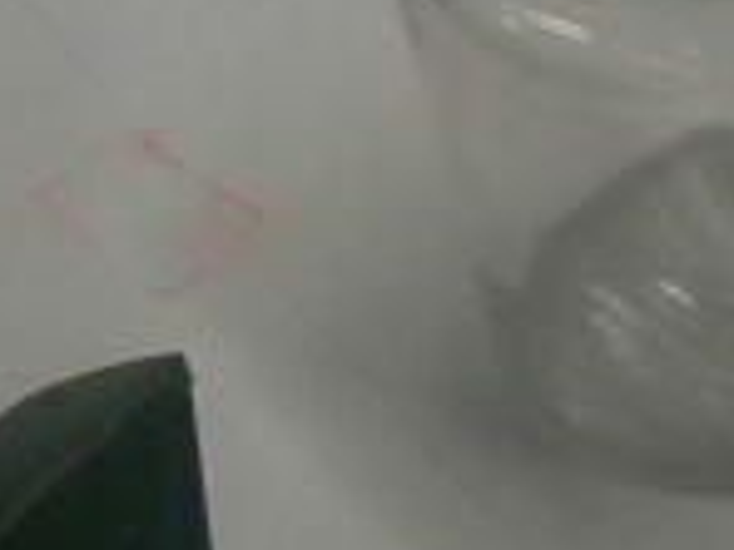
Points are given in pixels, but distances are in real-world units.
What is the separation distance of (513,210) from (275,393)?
53 millimetres

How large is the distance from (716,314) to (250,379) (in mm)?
79

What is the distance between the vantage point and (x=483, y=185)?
0.669 ft

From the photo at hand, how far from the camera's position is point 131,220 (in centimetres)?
22.3

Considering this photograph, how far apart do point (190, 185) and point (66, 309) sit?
0.109ft

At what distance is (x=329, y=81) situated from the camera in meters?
0.236

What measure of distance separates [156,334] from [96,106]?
6.6 centimetres

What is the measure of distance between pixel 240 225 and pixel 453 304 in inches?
1.86

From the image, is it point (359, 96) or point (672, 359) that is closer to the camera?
point (672, 359)

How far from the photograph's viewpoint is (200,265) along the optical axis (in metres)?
0.211

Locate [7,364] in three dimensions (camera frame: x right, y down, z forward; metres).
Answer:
(-0.060, 0.016, 0.207)

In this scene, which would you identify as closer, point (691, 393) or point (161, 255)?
point (691, 393)

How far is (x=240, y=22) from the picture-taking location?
25.5 cm

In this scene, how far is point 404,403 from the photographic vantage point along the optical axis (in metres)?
0.180

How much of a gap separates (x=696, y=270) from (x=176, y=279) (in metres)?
0.094

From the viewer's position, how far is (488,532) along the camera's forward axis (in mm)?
162

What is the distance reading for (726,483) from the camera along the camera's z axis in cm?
15.5

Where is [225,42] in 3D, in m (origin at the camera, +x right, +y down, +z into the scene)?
(-0.029, -0.050, 0.252)

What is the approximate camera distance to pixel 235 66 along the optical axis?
0.805 ft

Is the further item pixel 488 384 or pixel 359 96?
pixel 359 96

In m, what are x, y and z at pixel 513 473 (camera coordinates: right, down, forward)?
(0.023, 0.031, 0.166)
